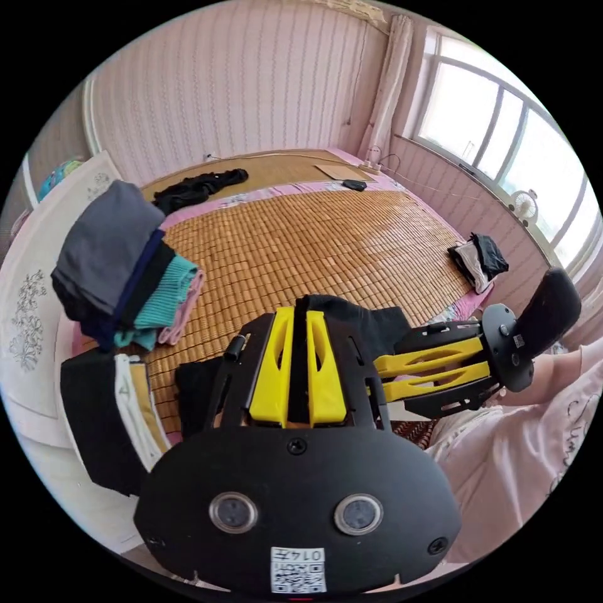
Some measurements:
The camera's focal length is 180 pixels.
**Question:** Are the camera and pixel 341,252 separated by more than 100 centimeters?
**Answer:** no

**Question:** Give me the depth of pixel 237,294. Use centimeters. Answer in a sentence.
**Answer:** From where the picture was taken, pixel 237,294 is about 52.3 centimeters away.

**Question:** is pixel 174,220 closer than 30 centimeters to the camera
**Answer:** no

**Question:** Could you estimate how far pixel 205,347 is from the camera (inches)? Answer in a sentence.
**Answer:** From the lens, pixel 205,347 is about 17.1 inches away.

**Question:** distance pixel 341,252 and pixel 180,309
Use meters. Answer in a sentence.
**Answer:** The segment joining pixel 341,252 and pixel 180,309 has a length of 0.593 meters.

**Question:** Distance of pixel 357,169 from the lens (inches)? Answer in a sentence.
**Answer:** From the lens, pixel 357,169 is about 49.7 inches away.

